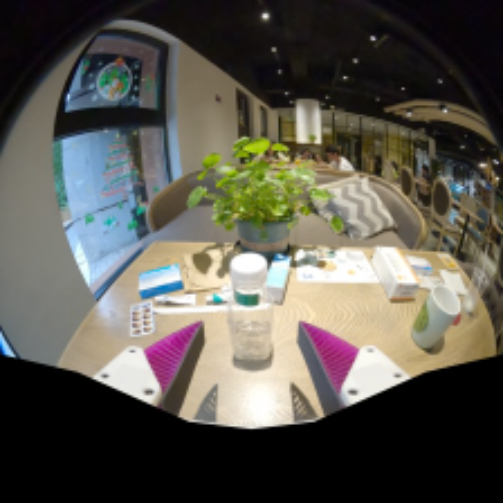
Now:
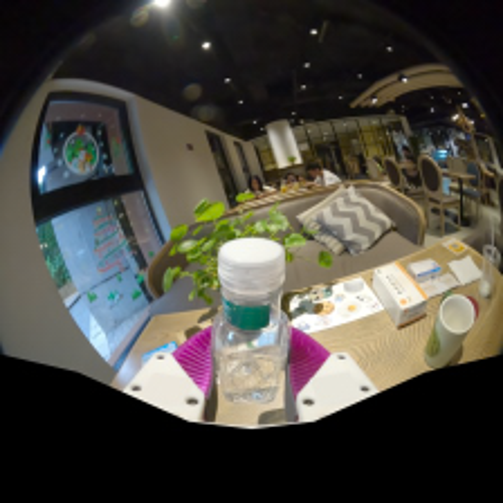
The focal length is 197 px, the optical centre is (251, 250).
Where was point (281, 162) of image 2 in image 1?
[301, 138]
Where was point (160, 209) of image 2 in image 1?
[175, 149]
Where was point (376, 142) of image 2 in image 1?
[398, 150]
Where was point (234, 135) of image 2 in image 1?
[262, 100]
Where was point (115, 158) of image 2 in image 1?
[145, 92]
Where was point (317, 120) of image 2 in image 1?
[348, 111]
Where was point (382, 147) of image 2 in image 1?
[403, 157]
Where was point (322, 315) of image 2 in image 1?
[324, 270]
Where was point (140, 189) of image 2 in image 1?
[161, 126]
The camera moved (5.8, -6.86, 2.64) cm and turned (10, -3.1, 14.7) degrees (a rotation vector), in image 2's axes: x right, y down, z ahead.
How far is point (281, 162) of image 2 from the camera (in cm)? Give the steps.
Same point in image 1: (301, 138)
Lens distortion: too large to triangulate
Depth ≈ 462.3 cm
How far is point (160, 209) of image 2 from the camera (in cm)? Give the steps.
Same point in image 1: (175, 149)
Lens distortion: too large to triangulate
Depth ≈ 161.0 cm
